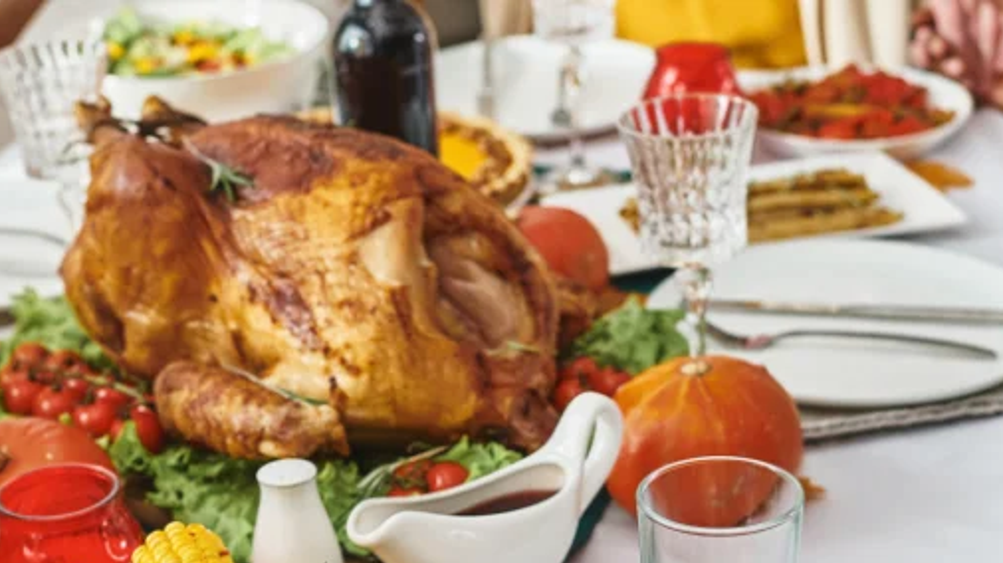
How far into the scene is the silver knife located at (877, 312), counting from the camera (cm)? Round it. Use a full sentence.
Seen from the camera, the silver knife located at (877, 312) lies at a depth of 148 cm.
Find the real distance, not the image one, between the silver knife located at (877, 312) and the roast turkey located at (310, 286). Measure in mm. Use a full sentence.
The estimated distance from the roast turkey located at (310, 286) to the silver knife located at (877, 312) is 395 mm.
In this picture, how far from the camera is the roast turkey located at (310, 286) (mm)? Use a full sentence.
Along the camera's viewing axis, the roast turkey located at (310, 286) is 1320 mm out.
